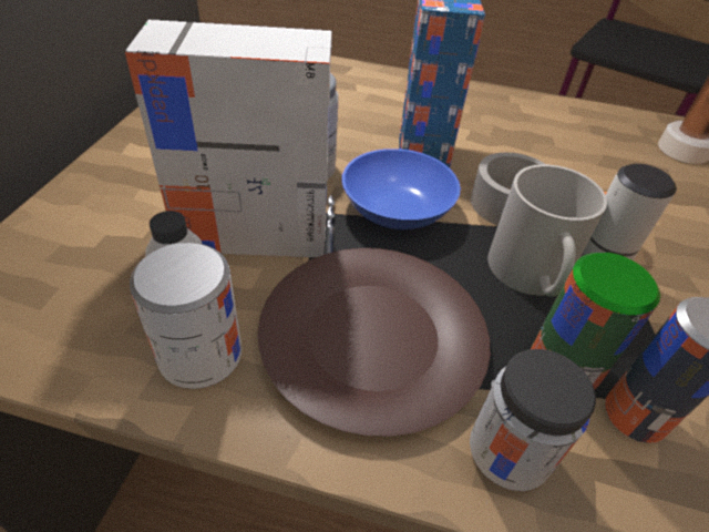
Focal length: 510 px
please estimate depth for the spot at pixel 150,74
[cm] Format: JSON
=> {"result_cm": 41.8}
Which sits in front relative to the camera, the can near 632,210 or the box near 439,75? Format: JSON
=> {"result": "can"}
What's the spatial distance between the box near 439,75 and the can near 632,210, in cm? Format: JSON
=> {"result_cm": 26.4}
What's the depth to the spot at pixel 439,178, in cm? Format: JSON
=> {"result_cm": 64.1}
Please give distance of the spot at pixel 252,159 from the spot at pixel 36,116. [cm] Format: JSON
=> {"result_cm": 36.4}
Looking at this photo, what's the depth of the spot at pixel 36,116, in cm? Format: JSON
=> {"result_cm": 64.8}
